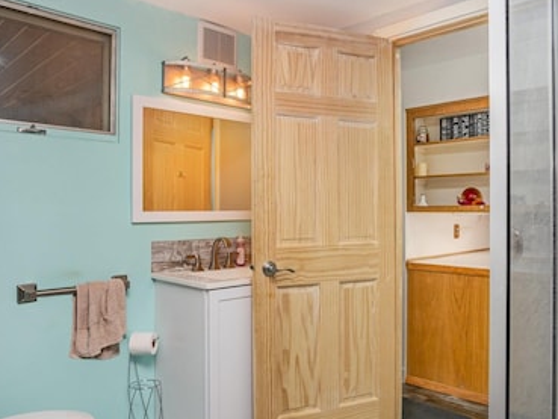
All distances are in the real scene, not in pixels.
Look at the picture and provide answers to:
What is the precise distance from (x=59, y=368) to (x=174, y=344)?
20.2 inches

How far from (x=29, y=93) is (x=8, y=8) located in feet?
1.19

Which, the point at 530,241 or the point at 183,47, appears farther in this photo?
the point at 183,47

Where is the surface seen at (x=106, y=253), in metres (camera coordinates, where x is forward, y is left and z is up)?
(2.34, 0.83, -0.21)

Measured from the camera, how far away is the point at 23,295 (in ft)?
6.82

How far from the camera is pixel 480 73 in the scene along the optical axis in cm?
341

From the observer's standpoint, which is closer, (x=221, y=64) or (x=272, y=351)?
(x=272, y=351)

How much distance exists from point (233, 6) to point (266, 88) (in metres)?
0.57

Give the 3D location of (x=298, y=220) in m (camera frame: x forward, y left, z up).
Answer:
(2.34, -0.09, -0.05)

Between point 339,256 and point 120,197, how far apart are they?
1120 millimetres

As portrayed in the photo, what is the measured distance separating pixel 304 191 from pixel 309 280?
1.43 feet

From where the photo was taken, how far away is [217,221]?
2775 mm

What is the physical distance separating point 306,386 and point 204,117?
4.98 ft

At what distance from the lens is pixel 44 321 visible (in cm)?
215

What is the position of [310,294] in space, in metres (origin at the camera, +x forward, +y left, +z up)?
(2.37, -0.16, -0.41)

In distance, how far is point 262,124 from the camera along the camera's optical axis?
228 centimetres

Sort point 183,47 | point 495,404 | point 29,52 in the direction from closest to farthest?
point 495,404
point 29,52
point 183,47

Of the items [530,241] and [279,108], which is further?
[279,108]

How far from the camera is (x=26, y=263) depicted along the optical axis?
6.86 feet

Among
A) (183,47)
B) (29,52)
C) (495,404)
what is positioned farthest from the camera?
(183,47)

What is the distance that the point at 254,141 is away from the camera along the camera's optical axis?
2.27 metres

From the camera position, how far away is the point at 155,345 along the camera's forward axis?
236 cm

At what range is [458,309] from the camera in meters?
3.15
